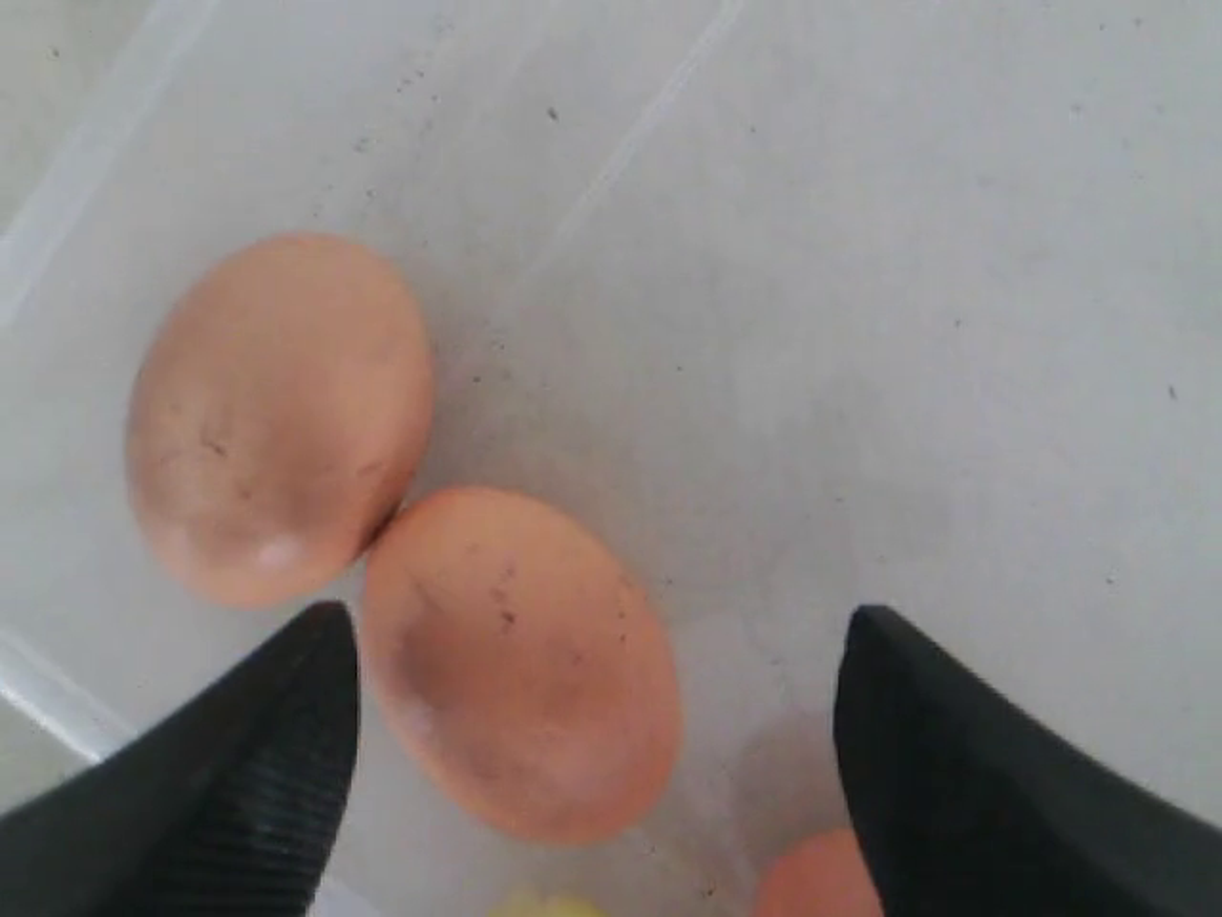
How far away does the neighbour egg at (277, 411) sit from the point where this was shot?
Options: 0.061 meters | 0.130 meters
0.130 meters

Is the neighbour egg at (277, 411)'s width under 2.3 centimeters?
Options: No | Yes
No

